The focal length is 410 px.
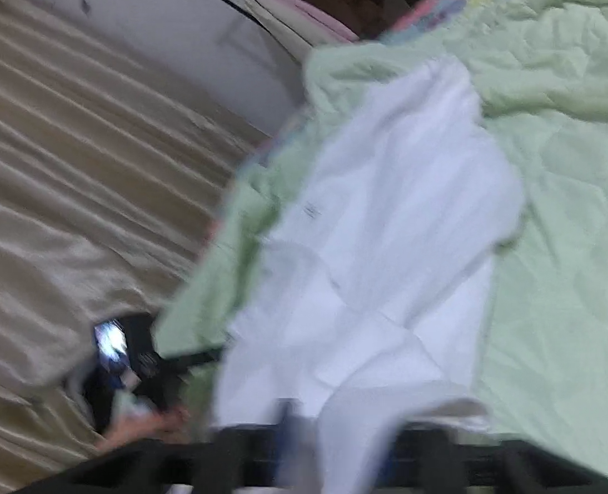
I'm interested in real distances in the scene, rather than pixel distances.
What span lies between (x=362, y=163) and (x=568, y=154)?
23.2 cm

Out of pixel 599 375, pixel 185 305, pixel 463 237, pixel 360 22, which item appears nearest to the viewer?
pixel 599 375

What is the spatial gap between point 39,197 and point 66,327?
0.47 meters

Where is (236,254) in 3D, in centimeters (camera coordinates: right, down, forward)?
(-10.9, 1.1, 67.0)

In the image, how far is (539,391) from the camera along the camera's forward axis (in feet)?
0.61

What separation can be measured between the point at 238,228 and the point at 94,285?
65.1cm

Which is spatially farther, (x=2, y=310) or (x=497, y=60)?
(x=2, y=310)

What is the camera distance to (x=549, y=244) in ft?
0.81

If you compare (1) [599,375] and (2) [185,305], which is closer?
(1) [599,375]

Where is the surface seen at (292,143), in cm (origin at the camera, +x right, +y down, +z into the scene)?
(-2.3, -19.4, 75.9)

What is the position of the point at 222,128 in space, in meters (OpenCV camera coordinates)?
(-0.367, -0.542, 1.802)

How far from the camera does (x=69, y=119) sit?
1.38m

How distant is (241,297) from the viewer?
2.189ft

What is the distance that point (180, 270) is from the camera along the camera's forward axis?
1356 mm

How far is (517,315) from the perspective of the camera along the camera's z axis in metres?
0.23

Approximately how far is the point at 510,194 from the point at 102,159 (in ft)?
4.95

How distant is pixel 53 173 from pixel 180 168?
0.53 metres

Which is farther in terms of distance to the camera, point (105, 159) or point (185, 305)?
point (105, 159)

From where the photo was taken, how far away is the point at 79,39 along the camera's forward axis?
59.37 inches

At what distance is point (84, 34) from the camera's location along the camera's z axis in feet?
5.03

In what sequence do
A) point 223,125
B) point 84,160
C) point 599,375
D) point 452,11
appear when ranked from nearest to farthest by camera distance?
point 599,375, point 452,11, point 84,160, point 223,125

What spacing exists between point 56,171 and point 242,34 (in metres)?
0.91

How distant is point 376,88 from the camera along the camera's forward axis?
0.49 m
